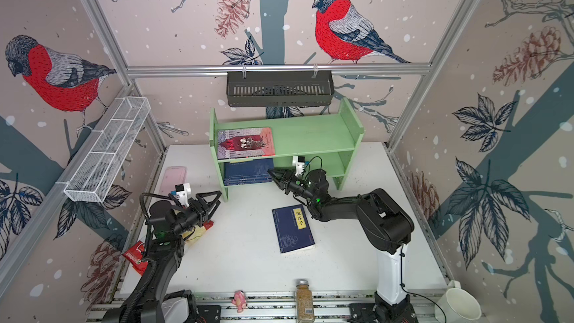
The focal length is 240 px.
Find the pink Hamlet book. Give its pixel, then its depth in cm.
(232, 143), 84.7 cm
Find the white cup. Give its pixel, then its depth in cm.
(459, 306), 71.1 cm
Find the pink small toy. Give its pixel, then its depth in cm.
(239, 300), 75.6 cm
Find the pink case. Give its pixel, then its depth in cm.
(172, 176), 107.6 cm
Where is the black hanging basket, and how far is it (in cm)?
(283, 88), 107.1 cm
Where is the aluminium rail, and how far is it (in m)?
(297, 313), 0.720 m
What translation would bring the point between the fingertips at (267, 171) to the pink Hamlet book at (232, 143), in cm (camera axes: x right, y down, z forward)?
-12.4, -10.1, -5.5
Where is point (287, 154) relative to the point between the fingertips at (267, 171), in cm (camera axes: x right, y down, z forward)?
6.7, -6.1, -7.9
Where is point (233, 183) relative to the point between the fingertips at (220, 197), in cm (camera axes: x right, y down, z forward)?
3.1, -3.9, 11.8
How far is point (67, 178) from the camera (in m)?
0.652
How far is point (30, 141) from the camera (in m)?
0.589
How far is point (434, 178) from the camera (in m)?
0.997
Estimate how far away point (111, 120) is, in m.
0.822
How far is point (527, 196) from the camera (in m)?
0.603
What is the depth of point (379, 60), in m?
0.940
